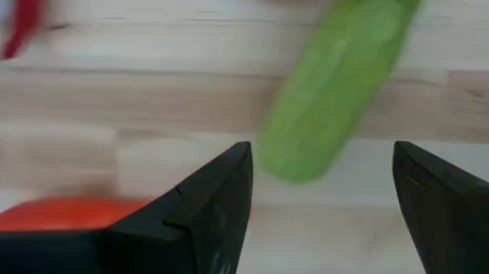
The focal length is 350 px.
Whether the pale green cucumber at <343, 104> is to the gripper's right.
A) No B) Yes
B
Distance the end effector must still advance to come level with the pale green cucumber at <343, 104>?
A) 56 mm B) 113 mm
A
